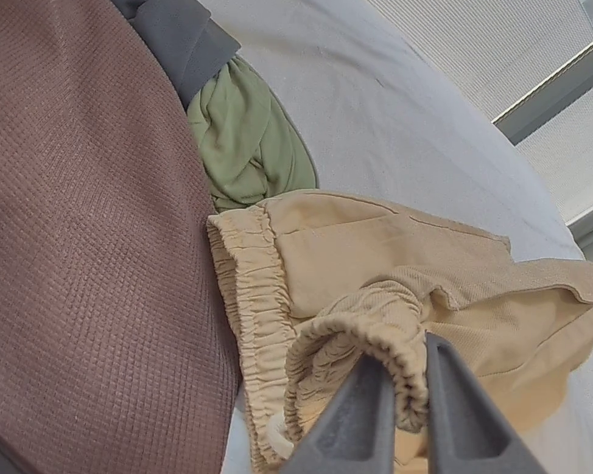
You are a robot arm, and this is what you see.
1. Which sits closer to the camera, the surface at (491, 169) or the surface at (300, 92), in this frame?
the surface at (300, 92)
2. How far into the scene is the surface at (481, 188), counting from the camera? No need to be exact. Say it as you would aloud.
five hundred thirty-eight millimetres
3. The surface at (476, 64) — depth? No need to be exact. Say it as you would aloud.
one thousand forty-nine millimetres
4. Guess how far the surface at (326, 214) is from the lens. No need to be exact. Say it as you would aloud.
two hundred seventeen millimetres
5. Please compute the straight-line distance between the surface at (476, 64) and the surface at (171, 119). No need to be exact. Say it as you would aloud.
one thousand three hundred sixty-six millimetres
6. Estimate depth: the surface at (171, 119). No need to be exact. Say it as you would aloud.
one hundred sixty-nine millimetres
